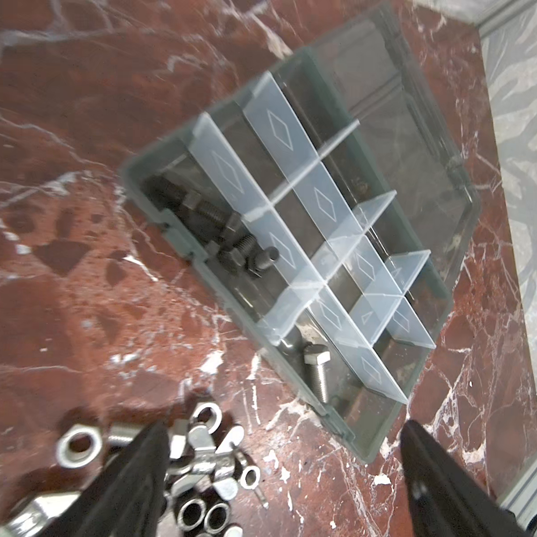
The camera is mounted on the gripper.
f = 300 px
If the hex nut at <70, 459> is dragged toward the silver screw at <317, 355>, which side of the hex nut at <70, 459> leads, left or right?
Right.

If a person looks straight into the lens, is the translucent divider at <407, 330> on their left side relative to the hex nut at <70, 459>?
Yes.

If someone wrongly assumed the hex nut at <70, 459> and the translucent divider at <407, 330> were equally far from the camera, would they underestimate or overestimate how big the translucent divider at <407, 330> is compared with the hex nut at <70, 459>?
Underestimate.

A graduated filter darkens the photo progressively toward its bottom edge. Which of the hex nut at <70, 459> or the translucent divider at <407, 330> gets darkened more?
The hex nut.

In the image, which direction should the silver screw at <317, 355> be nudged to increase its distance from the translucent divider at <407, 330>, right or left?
Left.

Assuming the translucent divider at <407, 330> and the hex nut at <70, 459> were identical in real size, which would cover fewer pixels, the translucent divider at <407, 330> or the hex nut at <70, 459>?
The translucent divider.

